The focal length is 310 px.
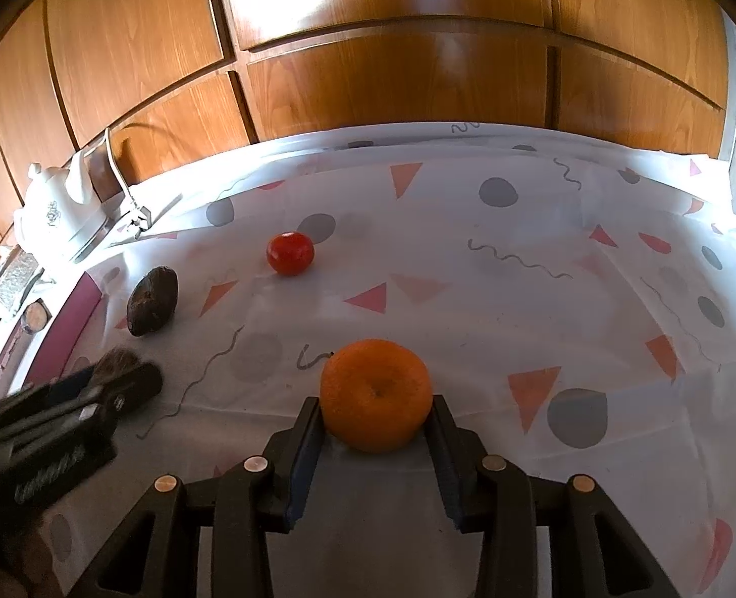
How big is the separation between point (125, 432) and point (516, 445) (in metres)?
0.19

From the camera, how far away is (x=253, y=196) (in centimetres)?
24.2

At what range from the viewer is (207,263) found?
0.710 ft

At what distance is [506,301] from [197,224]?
26.4 cm

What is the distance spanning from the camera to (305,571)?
74 mm

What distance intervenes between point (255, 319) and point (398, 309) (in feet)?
0.26

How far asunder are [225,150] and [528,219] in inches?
15.41

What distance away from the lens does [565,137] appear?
28.7cm

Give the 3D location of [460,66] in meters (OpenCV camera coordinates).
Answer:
(0.103, -0.272, 0.274)

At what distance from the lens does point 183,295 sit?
0.635 ft

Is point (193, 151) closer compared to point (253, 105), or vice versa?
point (253, 105)

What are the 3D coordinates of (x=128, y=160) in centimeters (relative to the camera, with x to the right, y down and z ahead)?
(-39.5, -23.9, 36.4)

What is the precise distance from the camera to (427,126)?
315mm

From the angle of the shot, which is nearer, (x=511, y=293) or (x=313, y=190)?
(x=511, y=293)

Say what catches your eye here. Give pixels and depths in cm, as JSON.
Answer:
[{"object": "orange", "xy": [376, 393], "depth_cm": 9.9}, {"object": "tomato", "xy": [290, 253], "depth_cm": 18.2}]

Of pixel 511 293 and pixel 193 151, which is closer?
pixel 511 293

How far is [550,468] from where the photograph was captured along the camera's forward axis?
8.8 cm

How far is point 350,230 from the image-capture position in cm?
21.5
